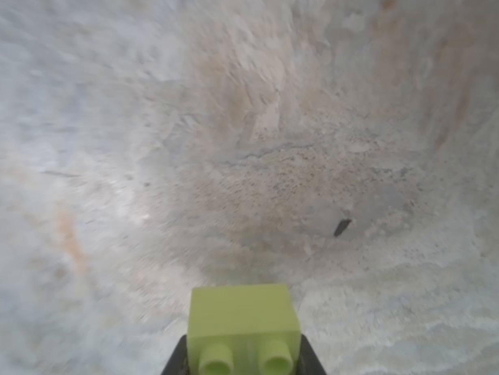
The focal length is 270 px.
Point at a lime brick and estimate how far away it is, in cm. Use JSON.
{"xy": [243, 312], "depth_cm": 8.1}
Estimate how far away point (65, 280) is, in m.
0.121
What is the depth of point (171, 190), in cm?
11.2
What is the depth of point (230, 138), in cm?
10.8
